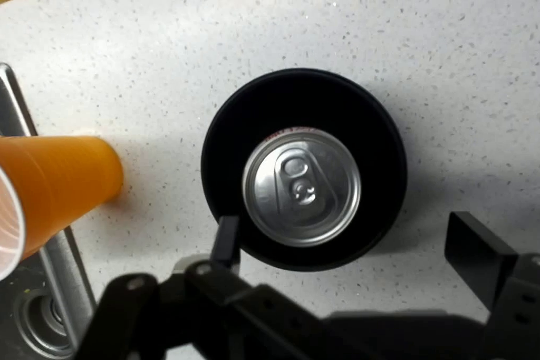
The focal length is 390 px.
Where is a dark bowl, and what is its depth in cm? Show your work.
Position in the image: (382, 174)
Edge pixels: (233, 94), (377, 243)
Size in the image = √((377 - 233)² + (243 - 94)²) = 207 px
Actual size ≈ 12.0 cm
Distance from the camera = focal length × actual size / size in the image = 390 × 12.0 / 207 = 22.6 cm
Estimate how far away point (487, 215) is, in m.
0.266
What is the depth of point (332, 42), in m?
0.261
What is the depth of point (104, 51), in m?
0.299
